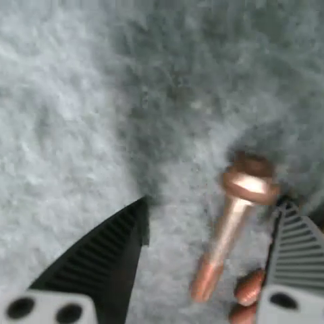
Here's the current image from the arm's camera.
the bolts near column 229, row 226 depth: 0.11 metres
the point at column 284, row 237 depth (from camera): 0.10 metres
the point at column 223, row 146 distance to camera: 0.11 metres
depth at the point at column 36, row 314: 0.07 metres
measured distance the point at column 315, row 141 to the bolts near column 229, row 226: 0.04 metres
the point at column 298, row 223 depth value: 0.10 metres
